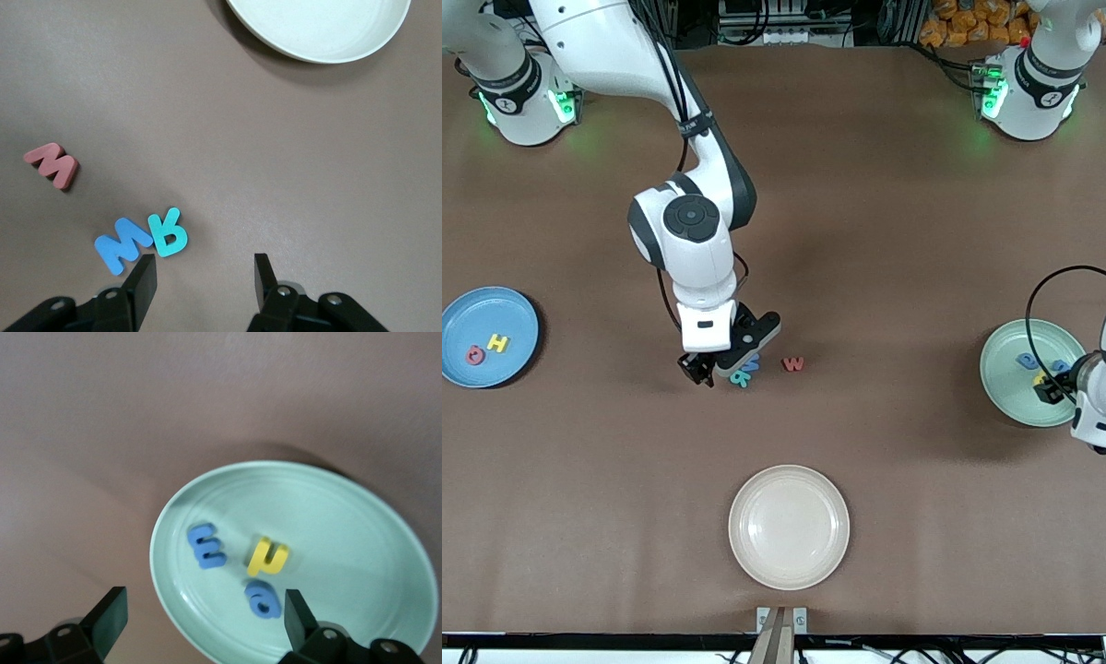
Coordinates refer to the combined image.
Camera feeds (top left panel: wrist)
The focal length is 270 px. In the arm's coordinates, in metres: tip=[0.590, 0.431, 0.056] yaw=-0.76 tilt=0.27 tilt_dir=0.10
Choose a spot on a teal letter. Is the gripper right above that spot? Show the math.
Teal letter: pixel (169, 232)
Going straight down, the gripper lands at: (196, 245)
Offset right in the image ~ -0.022 m
Offset up in the image ~ 0.013 m
Image right, in the arm's axes = (cos(yaw), sin(yaw)) = (cos(-0.76), sin(-0.76)) = (0.725, -0.689)
Image up, in the arm's axes = (-sin(yaw), cos(yaw)) = (0.689, 0.725)
Move = offset right * image right + offset up * image up = -0.022 * (0.725, -0.689) + 0.013 * (0.689, 0.725) = (-0.007, 0.025) m
Target = tip + move = (0.590, 0.431) + (-0.007, 0.025) = (0.583, 0.456) m
Distance to move = sqrt((-0.007)**2 + 0.025**2) = 0.026 m
Lined up (within 0.02 m)? 0.026 >= 0.02, so no
